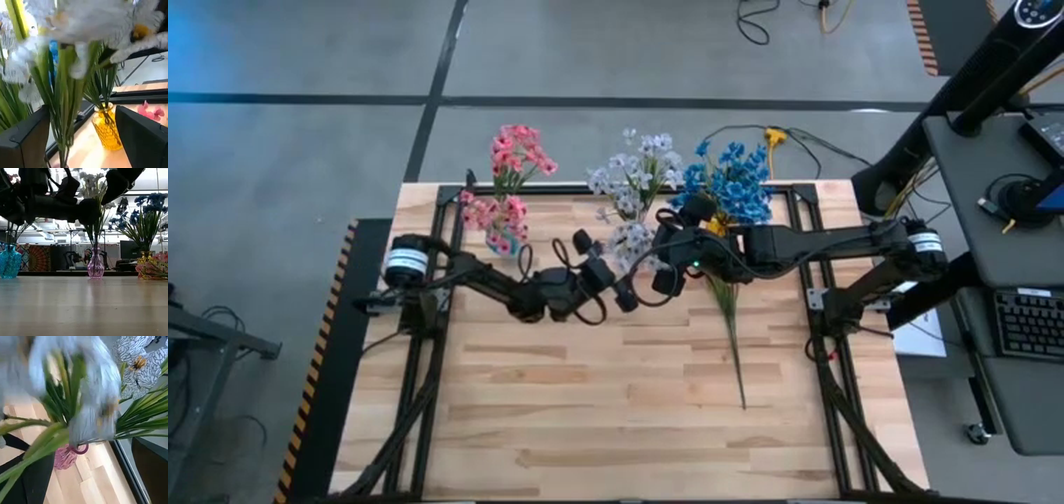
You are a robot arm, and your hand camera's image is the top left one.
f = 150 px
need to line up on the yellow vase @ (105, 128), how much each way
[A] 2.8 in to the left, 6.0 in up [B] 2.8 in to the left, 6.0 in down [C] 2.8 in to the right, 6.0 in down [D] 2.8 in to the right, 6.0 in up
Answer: C
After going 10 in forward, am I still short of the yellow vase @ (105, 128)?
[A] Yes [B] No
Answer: B
